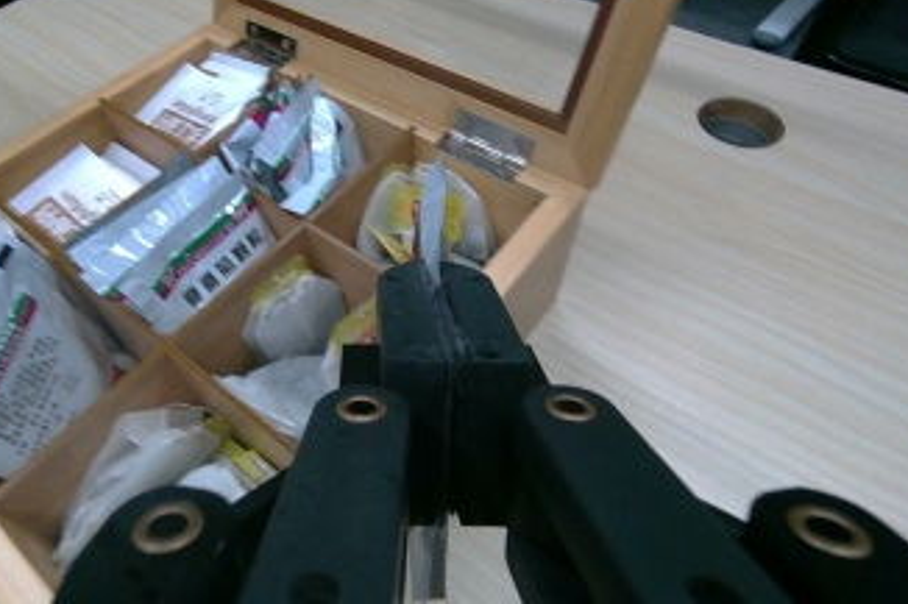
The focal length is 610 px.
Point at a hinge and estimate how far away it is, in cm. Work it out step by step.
Position in the image: (480, 143)
Opposite edges: (452, 130), (527, 162)
Span in pixels = √((527 - 452)² + (162 - 130)²) = 82 px
Physical span ≈ 3.6 cm
Distance = focal length × physical span / span in pixels = 610 × 3.6 / 82 = 26.8 cm
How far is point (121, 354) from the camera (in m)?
0.25
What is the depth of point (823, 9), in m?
0.82
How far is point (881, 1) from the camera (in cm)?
82.1
